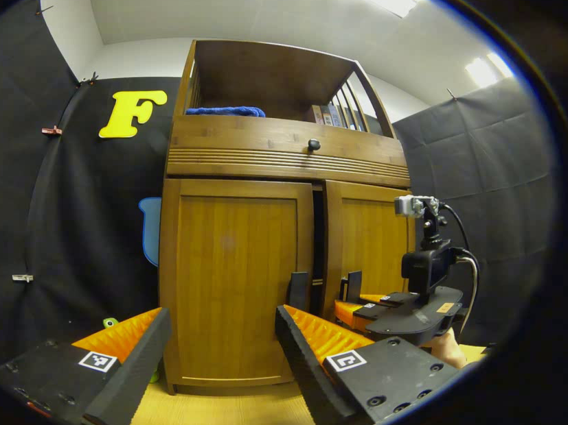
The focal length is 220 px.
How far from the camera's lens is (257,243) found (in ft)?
1.25

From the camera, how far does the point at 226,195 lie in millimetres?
370

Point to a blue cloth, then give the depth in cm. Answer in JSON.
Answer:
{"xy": [226, 111], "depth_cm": 45.2}

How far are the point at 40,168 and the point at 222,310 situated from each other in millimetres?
969

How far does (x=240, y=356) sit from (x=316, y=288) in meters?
0.22

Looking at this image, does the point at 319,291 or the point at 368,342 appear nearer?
the point at 368,342

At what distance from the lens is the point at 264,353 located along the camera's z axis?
1.190 feet

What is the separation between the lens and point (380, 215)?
0.45 meters

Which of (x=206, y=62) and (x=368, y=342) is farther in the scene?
(x=206, y=62)

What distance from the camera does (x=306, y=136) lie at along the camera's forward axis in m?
0.44

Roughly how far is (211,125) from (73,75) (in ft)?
3.52

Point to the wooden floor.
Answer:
(209, 423)

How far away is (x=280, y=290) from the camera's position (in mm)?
384

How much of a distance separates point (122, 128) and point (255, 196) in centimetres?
79.7

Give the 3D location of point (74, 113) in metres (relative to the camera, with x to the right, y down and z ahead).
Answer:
(-0.940, -0.557, 0.575)

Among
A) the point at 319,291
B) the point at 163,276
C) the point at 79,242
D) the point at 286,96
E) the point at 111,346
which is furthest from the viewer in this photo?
the point at 286,96

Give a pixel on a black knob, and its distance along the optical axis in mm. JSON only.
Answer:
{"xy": [312, 142], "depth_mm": 421}

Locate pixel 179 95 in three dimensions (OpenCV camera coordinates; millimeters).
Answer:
(-228, -323, 412)

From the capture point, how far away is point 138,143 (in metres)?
0.72

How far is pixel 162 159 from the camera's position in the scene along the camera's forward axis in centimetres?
75.3
